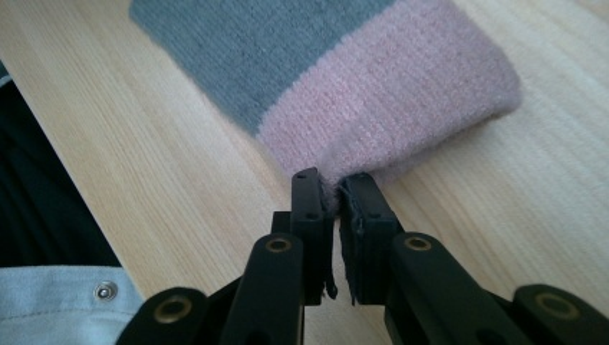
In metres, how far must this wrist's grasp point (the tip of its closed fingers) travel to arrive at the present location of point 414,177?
0.034

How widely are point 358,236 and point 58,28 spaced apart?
20.0cm

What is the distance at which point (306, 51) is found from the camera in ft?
0.410

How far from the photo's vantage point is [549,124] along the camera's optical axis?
108 millimetres

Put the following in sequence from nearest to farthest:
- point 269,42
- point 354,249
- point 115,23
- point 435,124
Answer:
1. point 354,249
2. point 435,124
3. point 269,42
4. point 115,23

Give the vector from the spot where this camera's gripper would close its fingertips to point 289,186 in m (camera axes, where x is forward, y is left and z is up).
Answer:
(0.018, 0.015, 0.001)

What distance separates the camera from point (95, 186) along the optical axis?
0.158 m

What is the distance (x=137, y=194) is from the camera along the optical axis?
15.1cm

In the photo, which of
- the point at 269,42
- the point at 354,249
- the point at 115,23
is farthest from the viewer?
the point at 115,23

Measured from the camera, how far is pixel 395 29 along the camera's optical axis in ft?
0.364

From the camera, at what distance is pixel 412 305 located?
58 mm

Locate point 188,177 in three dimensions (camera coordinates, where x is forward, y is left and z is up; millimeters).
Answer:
(144, 53, -2)

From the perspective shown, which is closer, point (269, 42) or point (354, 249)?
point (354, 249)

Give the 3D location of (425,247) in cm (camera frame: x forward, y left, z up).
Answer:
(6.8, -2.6, -1.6)

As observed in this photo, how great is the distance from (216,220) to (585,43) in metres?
0.154

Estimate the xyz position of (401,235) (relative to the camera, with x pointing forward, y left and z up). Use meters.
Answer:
(0.072, -0.022, -0.014)

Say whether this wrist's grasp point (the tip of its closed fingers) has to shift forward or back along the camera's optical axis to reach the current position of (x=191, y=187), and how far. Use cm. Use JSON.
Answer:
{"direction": "forward", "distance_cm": 3.1}

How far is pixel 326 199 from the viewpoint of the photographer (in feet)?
0.316

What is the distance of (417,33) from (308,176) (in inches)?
2.48

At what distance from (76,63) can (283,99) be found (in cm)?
12.3

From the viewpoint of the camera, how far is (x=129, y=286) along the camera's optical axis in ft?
0.531

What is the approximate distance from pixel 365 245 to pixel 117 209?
13.3 cm

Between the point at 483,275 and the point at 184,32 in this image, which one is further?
the point at 184,32

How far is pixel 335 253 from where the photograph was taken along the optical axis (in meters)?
0.106

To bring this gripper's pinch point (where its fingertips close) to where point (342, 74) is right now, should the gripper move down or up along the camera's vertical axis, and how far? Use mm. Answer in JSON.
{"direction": "up", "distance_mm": 44}

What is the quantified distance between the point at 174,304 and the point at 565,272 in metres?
0.122

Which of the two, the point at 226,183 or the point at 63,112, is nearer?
the point at 226,183
